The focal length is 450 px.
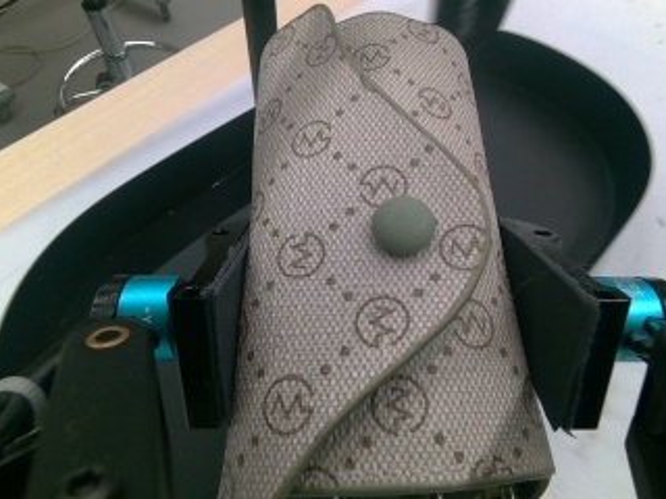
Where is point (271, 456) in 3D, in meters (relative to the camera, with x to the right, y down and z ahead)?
(-0.010, 0.034, 0.075)

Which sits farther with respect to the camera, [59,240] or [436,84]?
[59,240]

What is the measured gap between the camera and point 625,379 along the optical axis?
17.3 centimetres

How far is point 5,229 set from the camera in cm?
20.9

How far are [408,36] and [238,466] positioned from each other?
10.8 centimetres

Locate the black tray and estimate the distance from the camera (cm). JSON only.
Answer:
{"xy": [571, 156], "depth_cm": 23.4}

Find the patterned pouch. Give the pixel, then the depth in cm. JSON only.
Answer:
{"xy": [375, 281], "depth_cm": 8.3}

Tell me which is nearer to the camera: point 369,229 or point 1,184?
point 369,229

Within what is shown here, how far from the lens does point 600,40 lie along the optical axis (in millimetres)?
298

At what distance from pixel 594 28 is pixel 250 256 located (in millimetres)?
327

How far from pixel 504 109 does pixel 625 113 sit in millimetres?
61

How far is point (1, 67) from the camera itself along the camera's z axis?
1.282 metres

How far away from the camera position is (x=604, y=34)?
0.991ft

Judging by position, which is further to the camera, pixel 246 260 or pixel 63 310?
pixel 63 310

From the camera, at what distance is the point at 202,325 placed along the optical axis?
0.076 metres

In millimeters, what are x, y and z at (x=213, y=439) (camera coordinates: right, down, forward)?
(-42, 66, 157)

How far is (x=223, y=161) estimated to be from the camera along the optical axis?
208mm

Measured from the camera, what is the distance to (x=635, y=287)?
0.083 m

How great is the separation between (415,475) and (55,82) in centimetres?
149.7
